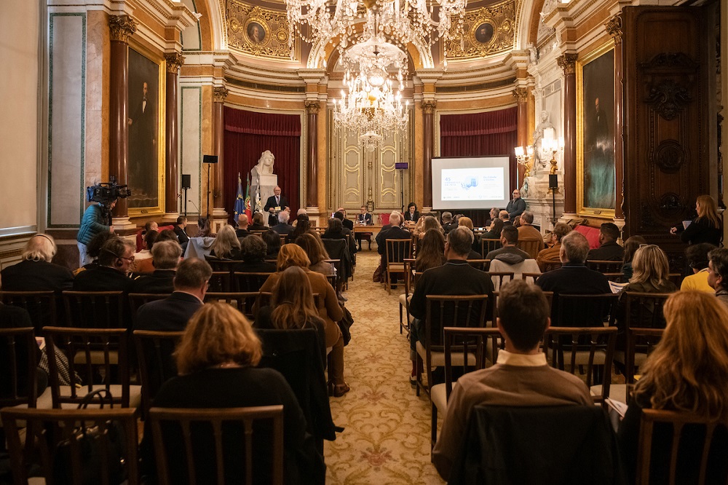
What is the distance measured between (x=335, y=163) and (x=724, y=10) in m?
10.2

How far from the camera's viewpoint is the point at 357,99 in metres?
11.0

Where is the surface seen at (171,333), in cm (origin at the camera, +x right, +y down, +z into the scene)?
(-80, 37, 228)

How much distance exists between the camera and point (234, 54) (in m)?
13.1

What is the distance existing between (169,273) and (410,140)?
38.7 ft

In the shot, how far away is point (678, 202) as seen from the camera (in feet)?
20.5

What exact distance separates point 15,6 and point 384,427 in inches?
242

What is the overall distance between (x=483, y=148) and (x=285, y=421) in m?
13.3

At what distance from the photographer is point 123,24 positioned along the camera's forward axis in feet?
23.5

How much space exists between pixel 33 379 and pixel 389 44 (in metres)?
8.17

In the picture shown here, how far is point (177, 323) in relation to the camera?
2637 mm

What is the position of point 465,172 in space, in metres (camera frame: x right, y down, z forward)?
(2.55, -1.74, 13.80)

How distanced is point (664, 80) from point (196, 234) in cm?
889

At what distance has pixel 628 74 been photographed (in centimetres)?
620

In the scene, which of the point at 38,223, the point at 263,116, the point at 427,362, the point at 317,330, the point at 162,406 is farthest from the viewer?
the point at 263,116

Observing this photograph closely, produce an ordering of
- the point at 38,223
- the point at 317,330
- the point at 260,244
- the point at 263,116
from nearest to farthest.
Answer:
1. the point at 317,330
2. the point at 260,244
3. the point at 38,223
4. the point at 263,116

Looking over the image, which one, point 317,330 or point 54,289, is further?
point 54,289

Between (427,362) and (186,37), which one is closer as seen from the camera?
(427,362)

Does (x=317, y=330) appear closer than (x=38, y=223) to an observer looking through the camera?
Yes

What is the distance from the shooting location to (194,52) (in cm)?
1194

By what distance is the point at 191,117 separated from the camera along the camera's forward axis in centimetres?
1200

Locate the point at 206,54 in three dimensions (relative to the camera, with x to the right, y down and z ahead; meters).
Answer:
(-3.41, -4.05, 11.90)

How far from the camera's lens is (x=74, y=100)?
6852 millimetres
